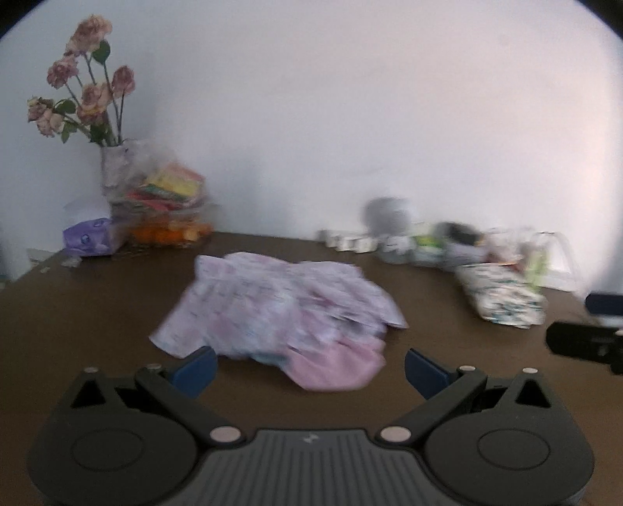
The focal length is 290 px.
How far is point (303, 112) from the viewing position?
1.804ft

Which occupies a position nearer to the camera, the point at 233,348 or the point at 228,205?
the point at 233,348

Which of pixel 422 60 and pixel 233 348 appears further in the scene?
pixel 422 60

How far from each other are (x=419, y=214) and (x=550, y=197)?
37.7 cm

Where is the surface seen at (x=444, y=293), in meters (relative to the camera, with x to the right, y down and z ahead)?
(0.246, 0.020, 0.504)

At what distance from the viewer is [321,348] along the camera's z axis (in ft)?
1.035

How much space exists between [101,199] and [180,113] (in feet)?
0.923

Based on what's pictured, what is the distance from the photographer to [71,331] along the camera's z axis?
0.308 m

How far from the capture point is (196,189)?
0.589 m

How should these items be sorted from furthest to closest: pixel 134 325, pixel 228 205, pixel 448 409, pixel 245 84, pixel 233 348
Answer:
pixel 228 205 → pixel 245 84 → pixel 134 325 → pixel 233 348 → pixel 448 409

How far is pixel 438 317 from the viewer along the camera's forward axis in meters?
0.432

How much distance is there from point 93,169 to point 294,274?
0.627m

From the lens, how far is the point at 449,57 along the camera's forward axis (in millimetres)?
434

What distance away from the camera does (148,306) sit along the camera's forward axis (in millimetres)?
388

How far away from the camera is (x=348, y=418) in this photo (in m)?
0.263

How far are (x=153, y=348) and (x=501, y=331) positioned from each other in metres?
0.519

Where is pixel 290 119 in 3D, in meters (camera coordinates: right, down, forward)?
(-0.048, -0.357, 0.561)
